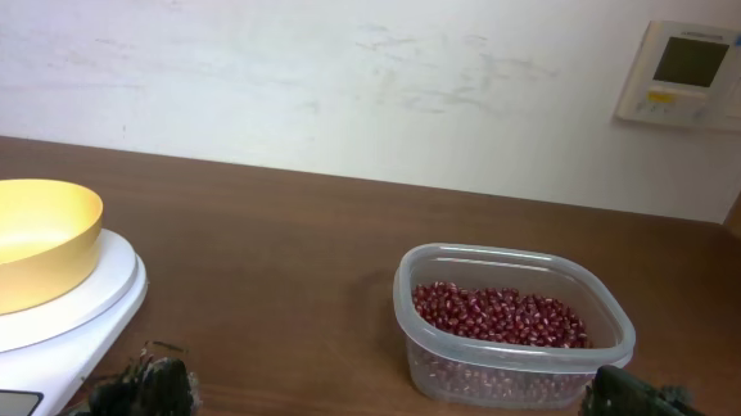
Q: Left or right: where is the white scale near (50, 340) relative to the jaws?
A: Left, no doubt.
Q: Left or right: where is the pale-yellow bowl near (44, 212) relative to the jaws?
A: Left, no doubt.
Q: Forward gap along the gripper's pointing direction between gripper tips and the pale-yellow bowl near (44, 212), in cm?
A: 22.5 cm along the approach axis.
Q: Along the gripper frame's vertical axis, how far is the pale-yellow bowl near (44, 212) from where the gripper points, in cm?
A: It's 5.0 cm down in the gripper's frame.
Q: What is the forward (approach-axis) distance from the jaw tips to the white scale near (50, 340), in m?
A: About 0.139 m.
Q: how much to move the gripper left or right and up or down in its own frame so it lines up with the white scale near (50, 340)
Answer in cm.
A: Shift 22.2 cm left and 10.5 cm down.
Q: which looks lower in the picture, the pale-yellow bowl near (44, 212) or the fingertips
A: In the picture, the fingertips appear lower than the pale-yellow bowl near (44, 212).
